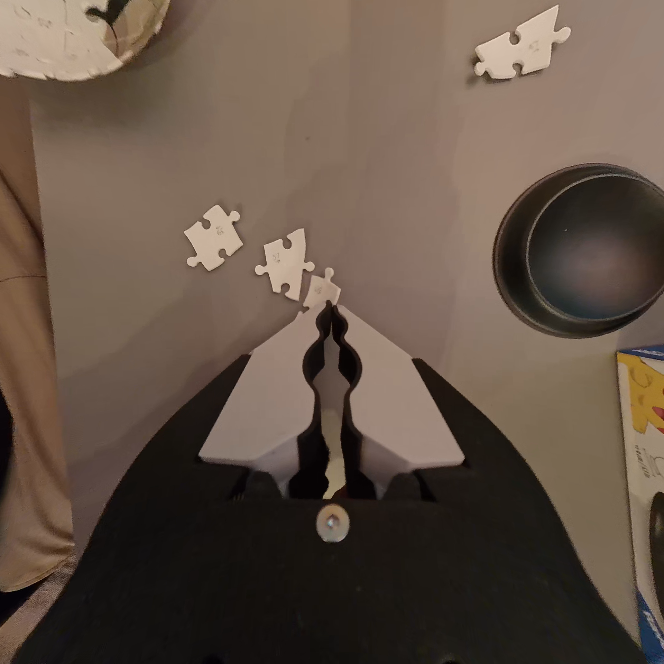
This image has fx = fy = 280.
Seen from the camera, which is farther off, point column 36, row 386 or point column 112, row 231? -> point column 36, row 386
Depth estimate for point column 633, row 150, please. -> approximately 14.4 centimetres
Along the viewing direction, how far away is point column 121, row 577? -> approximately 4.3 centimetres
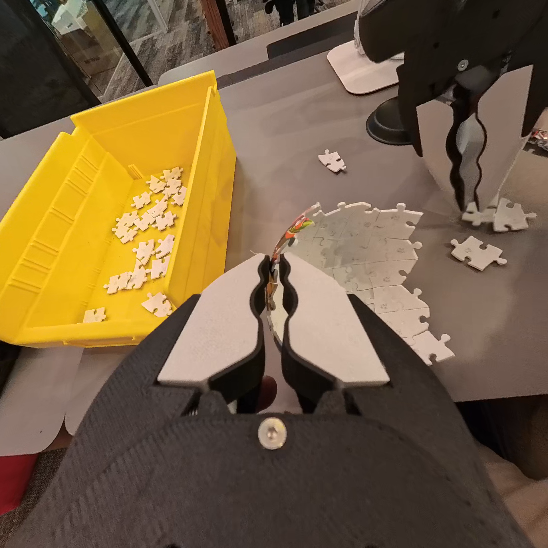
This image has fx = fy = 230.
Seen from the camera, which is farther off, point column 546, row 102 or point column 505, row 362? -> point column 505, row 362
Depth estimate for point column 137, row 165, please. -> approximately 36.8 centimetres
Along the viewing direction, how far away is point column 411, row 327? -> approximately 17.1 centimetres
